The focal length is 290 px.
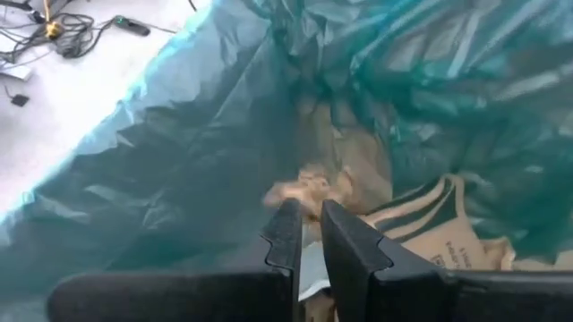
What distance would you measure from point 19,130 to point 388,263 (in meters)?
2.076

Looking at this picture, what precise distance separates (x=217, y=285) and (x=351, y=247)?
0.043 metres

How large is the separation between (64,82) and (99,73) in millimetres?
221

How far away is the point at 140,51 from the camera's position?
164.4cm

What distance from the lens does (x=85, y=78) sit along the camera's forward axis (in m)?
1.620

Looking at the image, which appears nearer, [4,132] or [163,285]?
[163,285]

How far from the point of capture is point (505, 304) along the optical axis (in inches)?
1.43

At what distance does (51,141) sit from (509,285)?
1885 mm

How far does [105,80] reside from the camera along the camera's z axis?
1585 mm

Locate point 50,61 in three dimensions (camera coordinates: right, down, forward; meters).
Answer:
(-1.438, -0.621, 1.729)

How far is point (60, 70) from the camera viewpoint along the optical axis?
168.2 centimetres

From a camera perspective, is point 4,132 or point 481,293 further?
point 4,132

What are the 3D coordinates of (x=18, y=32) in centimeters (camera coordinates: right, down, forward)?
(-172.8, -84.1, 183.7)

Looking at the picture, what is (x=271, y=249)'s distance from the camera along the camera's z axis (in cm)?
6.6

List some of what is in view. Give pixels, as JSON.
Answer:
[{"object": "brown paper wad", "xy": [309, 189]}, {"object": "tan printed card", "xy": [448, 246]}]

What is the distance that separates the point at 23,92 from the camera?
164.4 centimetres

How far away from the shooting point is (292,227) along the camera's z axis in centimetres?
7.9
